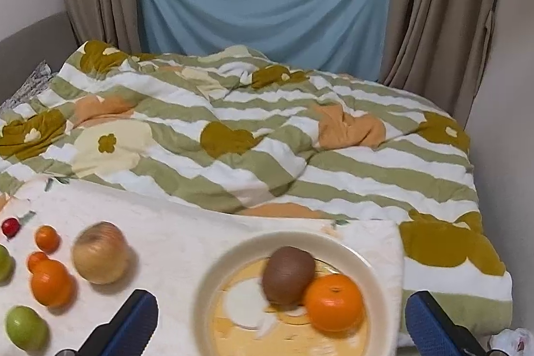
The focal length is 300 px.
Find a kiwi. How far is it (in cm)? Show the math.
Location: (290, 269)
Opposite edges: (273, 303), (300, 249)
Span in pixels = √((300 − 273)² + (303 − 249)²) = 60 px
True span ≈ 6.0 cm
Distance from the camera = focal length × true span ÷ span in pixels = 300 × 6.0 ÷ 60 = 30.0 cm
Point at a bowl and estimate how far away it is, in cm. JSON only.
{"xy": [320, 245], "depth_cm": 32.9}
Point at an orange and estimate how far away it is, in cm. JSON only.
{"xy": [333, 302], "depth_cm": 25.8}
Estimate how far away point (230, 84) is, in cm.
102.6
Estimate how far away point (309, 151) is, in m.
0.77
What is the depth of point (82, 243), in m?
0.28
